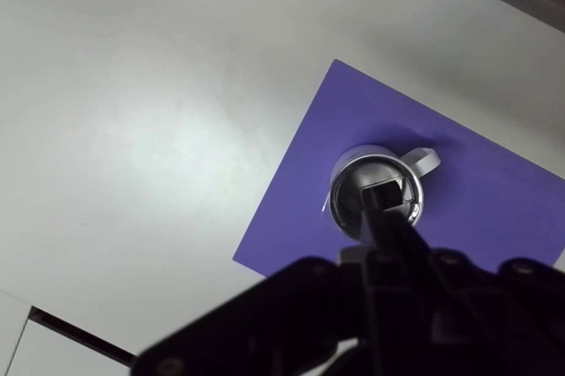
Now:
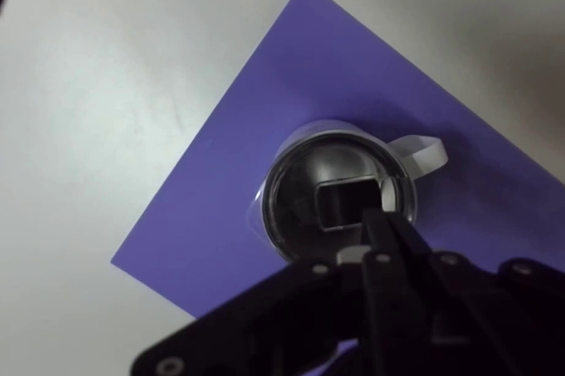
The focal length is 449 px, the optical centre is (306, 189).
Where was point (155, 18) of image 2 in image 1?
[243, 98]
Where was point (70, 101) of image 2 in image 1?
[196, 158]
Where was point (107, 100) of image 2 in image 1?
[218, 154]
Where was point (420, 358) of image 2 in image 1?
on the gripper
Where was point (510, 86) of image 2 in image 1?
[485, 104]
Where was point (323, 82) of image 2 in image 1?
[356, 121]
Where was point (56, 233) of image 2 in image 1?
[195, 245]
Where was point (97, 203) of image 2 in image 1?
[219, 221]
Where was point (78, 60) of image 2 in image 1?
[198, 132]
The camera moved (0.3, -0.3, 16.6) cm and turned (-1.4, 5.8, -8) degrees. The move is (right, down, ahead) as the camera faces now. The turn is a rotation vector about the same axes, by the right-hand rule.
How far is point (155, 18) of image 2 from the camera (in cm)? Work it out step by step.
Same point in image 1: (243, 98)
Lens distortion: small
Corrected for the turn = (243, 98) rotated by (1.4, -5.8, 8) degrees = (210, 73)
Disparity in x = 210 - 155 = 55 px
Pixels from centre = 210 - 306 = -96 px
Depth = (focal length * move right - pixels from centre * move ahead) / disparity = (449 * 0.3 - (-96) * 16.6) / 55 = (134.7 - (-1593.6)) / 55 = 1728.3 / 55 = 31.4 cm
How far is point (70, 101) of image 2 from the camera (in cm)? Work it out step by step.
Same point in image 1: (196, 158)
Lens distortion: small
Corrected for the turn = (196, 158) rotated by (1.4, -5.8, 8) degrees = (153, 127)
Disparity in x = 153 - 70 = 83 px
Pixels from centre = 153 - 306 = -153 px
Depth = (focal length * move right - pixels from centre * move ahead) / disparity = (449 * 0.3 - (-153) * 16.6) / 83 = (134.7 - (-2539.8)) / 83 = 2674.5 / 83 = 32.2 cm
